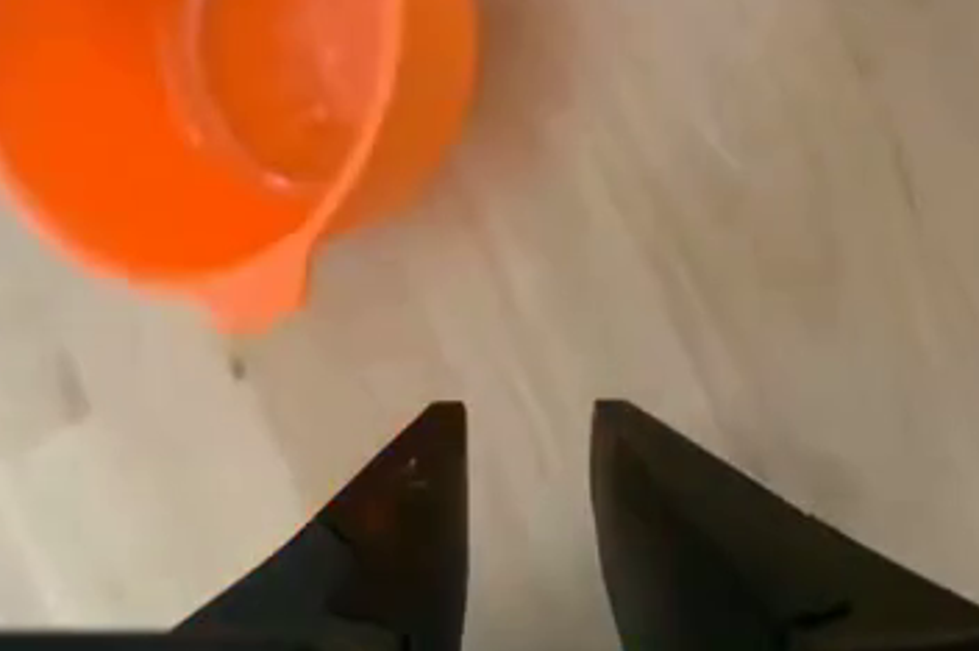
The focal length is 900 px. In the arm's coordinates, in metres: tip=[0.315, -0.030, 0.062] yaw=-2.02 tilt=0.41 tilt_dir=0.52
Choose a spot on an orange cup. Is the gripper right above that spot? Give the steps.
Orange cup: at (212, 9)
Spot straight below the gripper: (624, 349)
Gap right in the image ≈ -0.086 m
Gap up in the image ≈ 0.070 m
Image right, in the arm's axes = (cos(yaw), sin(yaw)) = (cos(-2.02), sin(-2.02)) = (-0.434, -0.901)
Image up, in the arm's axes = (-sin(yaw), cos(yaw)) = (0.901, -0.434)
Move = gap right × image right + gap up × image up = -0.086 × (-0.434, -0.901) + 0.070 × (0.901, -0.434) = (0.100, 0.047) m
Goal = tip + move = (0.315, -0.030) + (0.100, 0.047) = (0.415, 0.017) m
Length of the move = √(0.100² + 0.047²) = 0.110 m
Lined up (within 0.02 m)? 0.110 ≥ 0.02, so no
